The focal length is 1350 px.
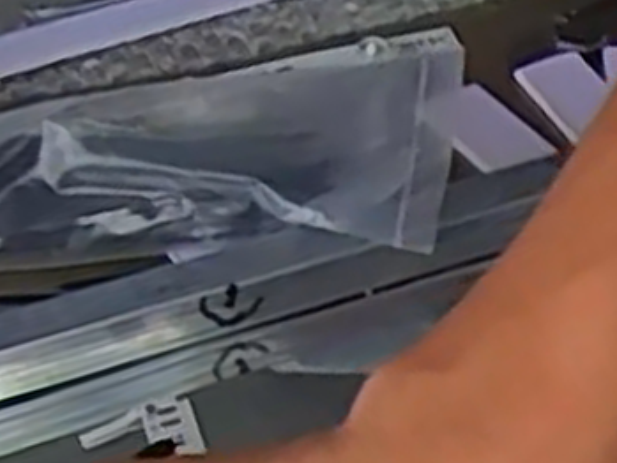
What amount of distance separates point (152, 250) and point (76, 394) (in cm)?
5.8

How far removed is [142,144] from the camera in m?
0.451

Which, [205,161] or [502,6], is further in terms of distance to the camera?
[502,6]

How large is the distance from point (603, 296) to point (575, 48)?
0.309 metres

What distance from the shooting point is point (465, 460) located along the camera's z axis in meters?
0.238

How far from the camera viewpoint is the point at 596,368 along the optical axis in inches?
9.56

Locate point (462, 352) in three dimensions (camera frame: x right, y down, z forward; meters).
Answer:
(0.029, 0.023, 0.252)

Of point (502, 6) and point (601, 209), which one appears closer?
point (601, 209)

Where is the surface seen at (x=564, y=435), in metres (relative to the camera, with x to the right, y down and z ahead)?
(0.046, 0.036, 0.239)

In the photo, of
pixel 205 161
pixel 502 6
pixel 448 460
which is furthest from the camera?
pixel 502 6

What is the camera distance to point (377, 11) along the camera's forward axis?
0.582 meters

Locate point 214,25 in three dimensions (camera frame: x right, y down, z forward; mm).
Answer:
(-40, -87, 576)

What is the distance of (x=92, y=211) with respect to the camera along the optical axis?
1.497 feet

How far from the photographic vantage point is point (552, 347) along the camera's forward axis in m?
0.244

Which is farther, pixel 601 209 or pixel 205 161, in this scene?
pixel 205 161

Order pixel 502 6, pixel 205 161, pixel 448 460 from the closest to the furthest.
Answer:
pixel 448 460, pixel 205 161, pixel 502 6

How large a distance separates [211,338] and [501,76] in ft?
0.582

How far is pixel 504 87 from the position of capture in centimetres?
53.5

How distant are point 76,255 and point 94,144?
40mm

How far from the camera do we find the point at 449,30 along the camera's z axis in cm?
56.7

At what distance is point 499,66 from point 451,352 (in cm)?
30.6

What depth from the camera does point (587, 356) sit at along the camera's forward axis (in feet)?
0.798
